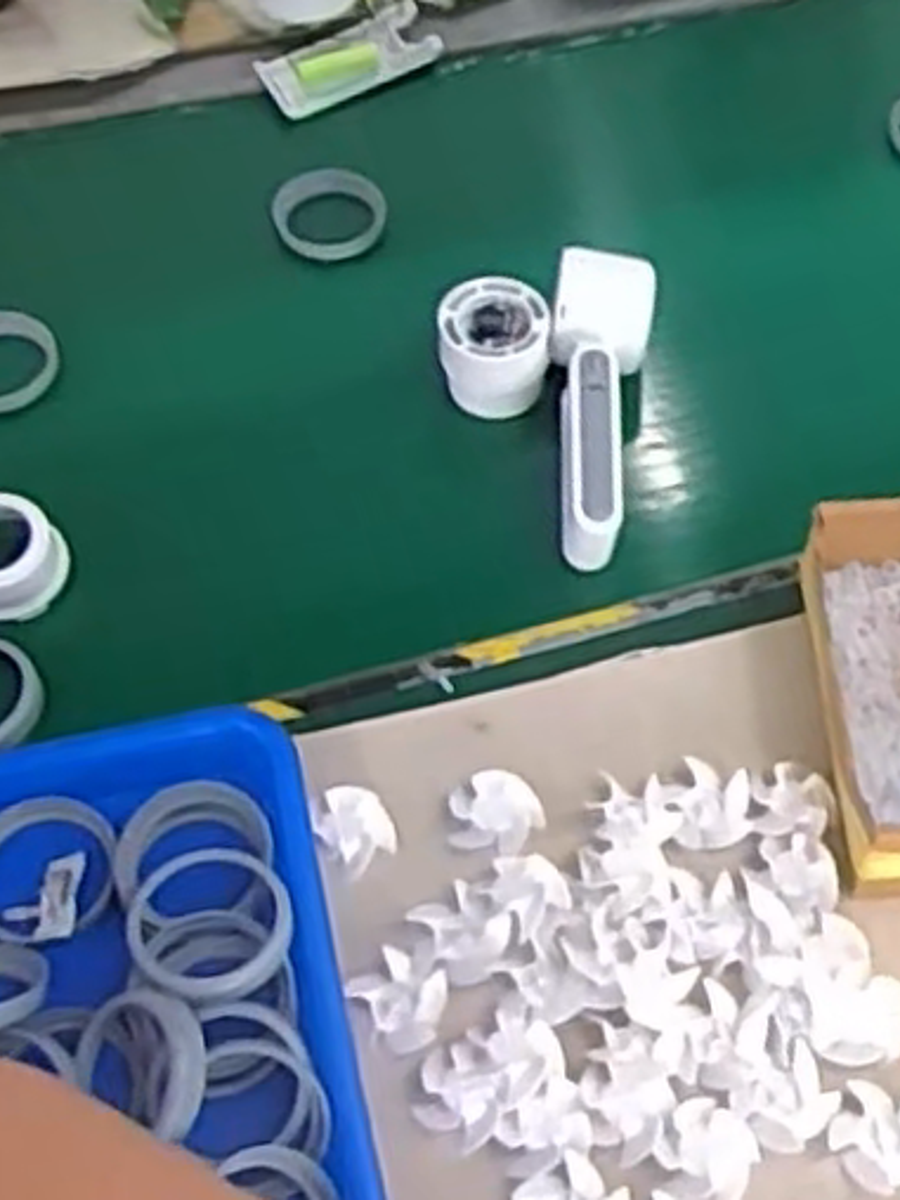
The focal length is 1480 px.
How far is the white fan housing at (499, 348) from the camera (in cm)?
75.6
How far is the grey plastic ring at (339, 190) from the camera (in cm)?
84.7
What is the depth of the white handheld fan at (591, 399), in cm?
72.6
